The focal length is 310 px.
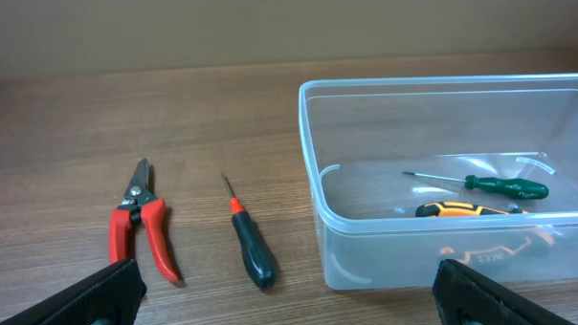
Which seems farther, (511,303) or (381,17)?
(381,17)

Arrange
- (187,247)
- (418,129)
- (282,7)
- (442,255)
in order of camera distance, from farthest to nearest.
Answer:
(282,7), (418,129), (187,247), (442,255)

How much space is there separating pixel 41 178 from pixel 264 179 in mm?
255

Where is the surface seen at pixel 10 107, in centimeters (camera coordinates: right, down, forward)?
(-42.6, -8.4, 47.2)

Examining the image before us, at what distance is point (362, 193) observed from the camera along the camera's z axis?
0.329 meters

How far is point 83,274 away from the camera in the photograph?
259 millimetres

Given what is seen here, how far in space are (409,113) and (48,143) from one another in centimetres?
44.8

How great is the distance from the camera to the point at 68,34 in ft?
1.707

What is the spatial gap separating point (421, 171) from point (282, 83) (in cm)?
27.6

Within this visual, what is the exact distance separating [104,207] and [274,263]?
7.37 inches

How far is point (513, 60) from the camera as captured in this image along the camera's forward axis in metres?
0.598

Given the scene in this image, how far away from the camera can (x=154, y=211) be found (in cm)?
29.3

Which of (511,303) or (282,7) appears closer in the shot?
(511,303)

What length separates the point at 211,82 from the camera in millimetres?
530

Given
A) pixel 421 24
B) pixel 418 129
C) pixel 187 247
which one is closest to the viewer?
pixel 187 247

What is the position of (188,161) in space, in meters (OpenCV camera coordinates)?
(-0.120, -0.002, 0.373)

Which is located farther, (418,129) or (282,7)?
(282,7)

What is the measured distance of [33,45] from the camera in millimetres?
525

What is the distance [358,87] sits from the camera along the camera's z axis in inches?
12.17

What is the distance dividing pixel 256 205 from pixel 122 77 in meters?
0.399

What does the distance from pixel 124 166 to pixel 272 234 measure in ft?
0.666

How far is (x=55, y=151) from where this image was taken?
0.389m

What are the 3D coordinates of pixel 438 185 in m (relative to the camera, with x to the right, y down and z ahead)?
(0.163, 0.026, 0.337)
